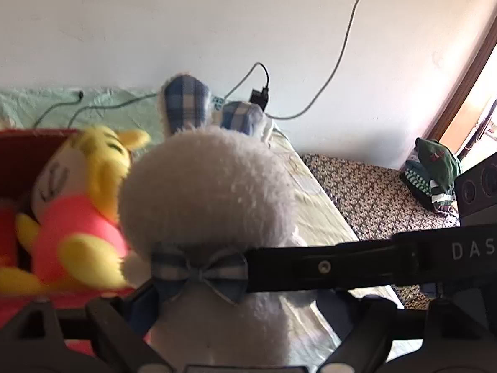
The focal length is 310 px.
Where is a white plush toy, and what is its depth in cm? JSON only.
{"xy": [208, 196], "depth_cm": 11.4}
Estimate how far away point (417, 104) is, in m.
1.096
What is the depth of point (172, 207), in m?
0.114
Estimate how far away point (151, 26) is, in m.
0.580
